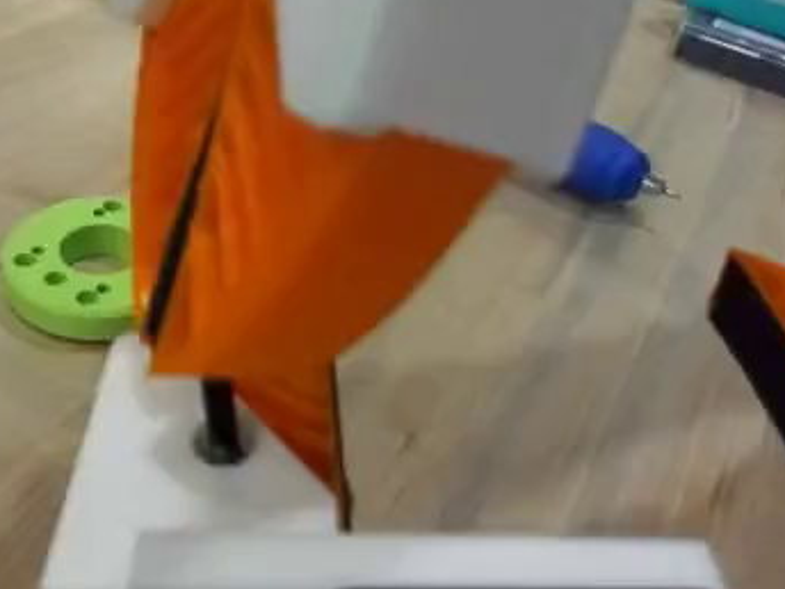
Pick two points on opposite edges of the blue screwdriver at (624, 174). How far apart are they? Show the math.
True size ≈ 3.8 cm
Endpoints: (611, 202), (638, 147)
Apparent size = √((638 - 611)² + (202 - 147)²) = 61 px
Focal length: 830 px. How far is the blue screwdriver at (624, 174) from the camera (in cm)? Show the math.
Depth = focal length · true size / apparent size = 830 · 3.8 / 61 = 51.7 cm
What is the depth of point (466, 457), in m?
0.360
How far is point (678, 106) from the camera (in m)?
0.686
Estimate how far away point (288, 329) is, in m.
0.126
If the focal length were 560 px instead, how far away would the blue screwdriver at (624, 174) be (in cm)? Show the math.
Depth = focal length · true size / apparent size = 560 · 3.8 / 61 = 34.9 cm
